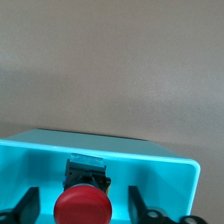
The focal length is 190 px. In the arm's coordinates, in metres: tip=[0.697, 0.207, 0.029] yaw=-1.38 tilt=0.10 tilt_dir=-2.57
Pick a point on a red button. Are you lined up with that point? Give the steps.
Red button: pixel (83, 211)
Spot straight below the gripper: (84, 194)
Offset right in the picture ≈ 0.001 m
Offset up in the picture ≈ 0.014 m, after correcting for the viewing angle (in raw pixels, the point is below the landing spot)
Picture right, in the arm's axes = (cos(yaw), sin(yaw)) = (cos(-1.38), sin(-1.38)) = (0.190, -0.982)
Picture up, in the arm's axes = (-sin(yaw), cos(yaw)) = (0.982, 0.190)
Move = offset right * picture right + offset up * picture up = 0.001 * (0.190, -0.982) + 0.014 * (0.982, 0.190) = (0.014, 0.002) m
New position = tip + move = (0.697, 0.207) + (0.014, 0.002) = (0.711, 0.209) m
Length of the move = sqrt(0.014^2 + 0.002^2) = 0.014 m
Lined up (within 0.02 m)? 0.014 < 0.02, so yes
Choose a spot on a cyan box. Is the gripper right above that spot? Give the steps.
Cyan box: pixel (85, 144)
Spot straight below the gripper: (84, 194)
Offset right in the picture ≈ 0.002 m
Offset up in the picture ≈ 0.048 m
Picture right, in the arm's axes = (cos(yaw), sin(yaw)) = (cos(-1.38), sin(-1.38)) = (0.190, -0.982)
Picture up, in the arm's axes = (-sin(yaw), cos(yaw)) = (0.982, 0.190)
Move = offset right * picture right + offset up * picture up = 0.002 * (0.190, -0.982) + 0.048 * (0.982, 0.190) = (0.048, 0.007) m
New position = tip + move = (0.697, 0.207) + (0.048, 0.007) = (0.745, 0.214) m
Length of the move = sqrt(0.048^2 + 0.007^2) = 0.049 m
Lined up (within 0.02 m)? 0.049 >= 0.02, so no
